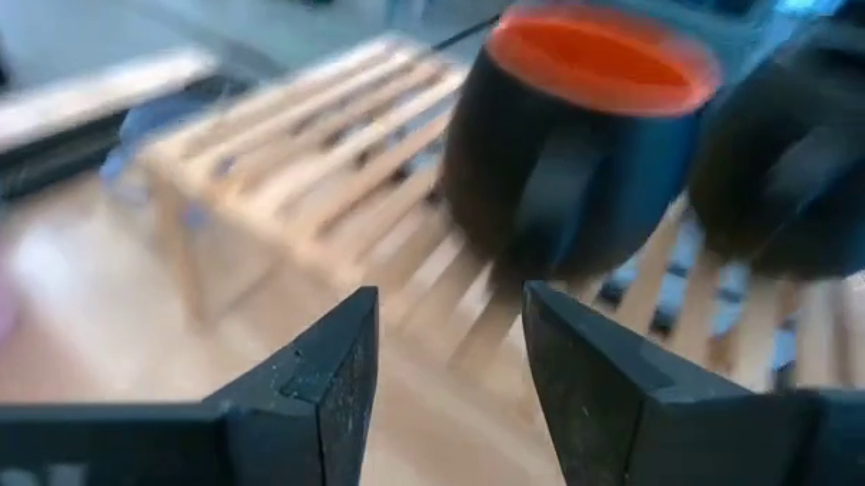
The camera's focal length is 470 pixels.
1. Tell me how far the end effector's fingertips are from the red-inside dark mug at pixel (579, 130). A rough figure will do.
roughly 9 centimetres
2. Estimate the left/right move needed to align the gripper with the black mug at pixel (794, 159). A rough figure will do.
Roughly 15 centimetres right for the black mug at pixel (794, 159).
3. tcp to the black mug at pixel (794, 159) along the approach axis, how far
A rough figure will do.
9 centimetres in the pointing direction.
